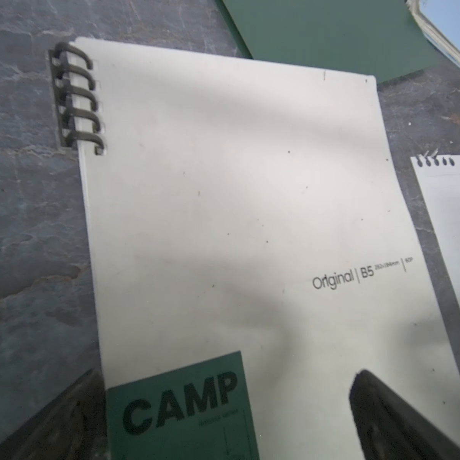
Sideways move to line up with the green cover @ (179, 414), please.
a: right by 0.8 inches
b: left by 0.8 inches
=> b
My fingers vs the cream notebook @ (256, 250): how far apart, left to right? Report lengths in inches.
=> right by 0.5 inches
Up or down from the gripper's aim in the wrist cam: how far to the cream notebook @ (256, 250)?
a: up by 0.8 inches
b: down by 0.8 inches
=> a
gripper pushed 0.9 inches where it points... still short of the cream notebook @ (256, 250)?
a: Yes
b: No
=> a
Does the robot need to move its hand up or down, as its camera sees things, to point at the green cover @ (179, 414)?
a: up
b: down
=> b
